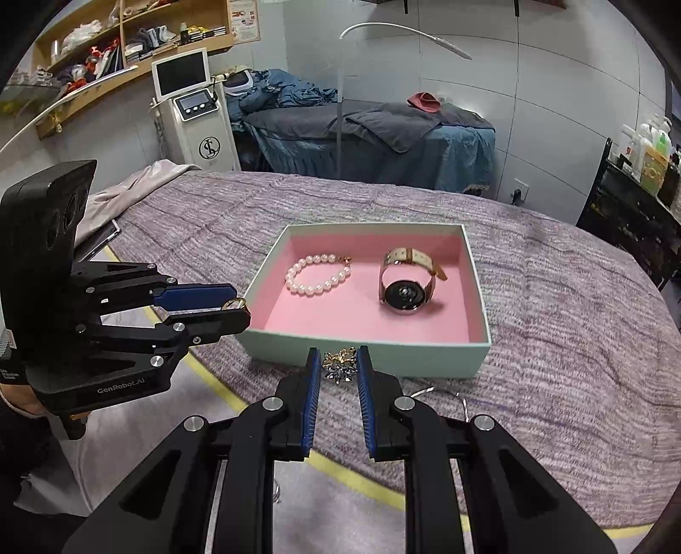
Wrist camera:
Question: How far is the spot at pixel [399, 218] beyond the spot at pixel [183, 417] as seen from the camera, in millimeters?
Answer: 167 mm.

Question: How far is the spot at pixel [353, 241] beyond the spot at pixel [276, 429] as seen from the camera, in millimeters?
Answer: 220 mm.

Question: How far is the spot at pixel [401, 154] beyond the spot at pixel [546, 225] as seen from the camera, in millimeters?
Answer: 445 mm.

Question: what's the real distance the spot at pixel [546, 225] to the spot at pixel [183, 417]
(Unit: millimeters)
Answer: 525 mm.

Question: From where this photo was taken, how far away is the spot at pixel [421, 359], in millimeters?
Answer: 170 mm.

Question: How far from the spot at pixel [276, 429] is the spot at pixel [421, 359], in millimeters?
Answer: 125 mm.

